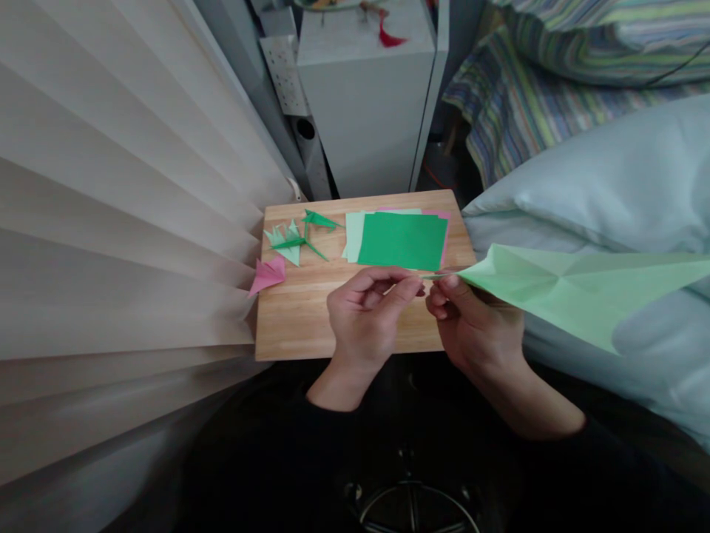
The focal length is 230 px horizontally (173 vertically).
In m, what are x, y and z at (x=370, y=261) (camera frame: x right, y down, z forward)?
(0.030, -0.013, 0.434)

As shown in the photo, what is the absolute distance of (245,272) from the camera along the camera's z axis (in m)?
0.451

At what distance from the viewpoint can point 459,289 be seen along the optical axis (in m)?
0.183

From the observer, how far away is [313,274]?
1.451ft

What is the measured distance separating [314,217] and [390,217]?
15.0 cm

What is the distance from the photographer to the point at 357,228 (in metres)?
0.465

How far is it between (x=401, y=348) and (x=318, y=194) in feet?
2.468

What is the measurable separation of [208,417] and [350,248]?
39.1 centimetres

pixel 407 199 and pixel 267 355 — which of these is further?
pixel 407 199

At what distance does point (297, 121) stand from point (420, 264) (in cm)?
63.7

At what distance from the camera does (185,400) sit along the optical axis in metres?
0.268

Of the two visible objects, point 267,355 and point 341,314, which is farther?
point 267,355

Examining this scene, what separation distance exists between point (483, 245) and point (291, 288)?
14.40 inches

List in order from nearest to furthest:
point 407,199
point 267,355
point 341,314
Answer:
point 341,314 < point 267,355 < point 407,199

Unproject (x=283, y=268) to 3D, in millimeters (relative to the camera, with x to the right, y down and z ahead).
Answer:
(-137, 5, 451)

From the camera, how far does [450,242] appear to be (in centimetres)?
43.8

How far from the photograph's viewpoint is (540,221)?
1.205ft

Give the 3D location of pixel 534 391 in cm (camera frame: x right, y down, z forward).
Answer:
(13.6, 12.6, 17.2)

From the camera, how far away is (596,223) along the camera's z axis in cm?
28.2

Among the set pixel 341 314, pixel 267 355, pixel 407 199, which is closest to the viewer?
pixel 341 314

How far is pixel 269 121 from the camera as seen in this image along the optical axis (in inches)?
23.52

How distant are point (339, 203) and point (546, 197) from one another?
0.349m

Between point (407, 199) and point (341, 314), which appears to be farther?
point (407, 199)
